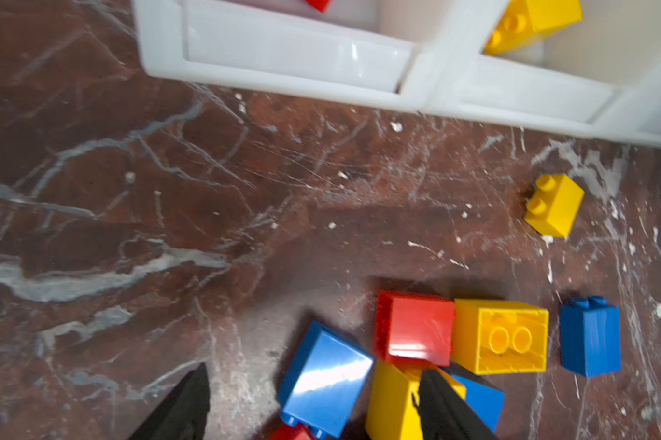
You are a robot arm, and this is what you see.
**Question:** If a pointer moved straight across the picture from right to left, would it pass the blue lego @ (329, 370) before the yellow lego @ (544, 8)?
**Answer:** no

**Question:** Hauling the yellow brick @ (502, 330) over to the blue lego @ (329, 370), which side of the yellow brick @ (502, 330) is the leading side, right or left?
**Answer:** left

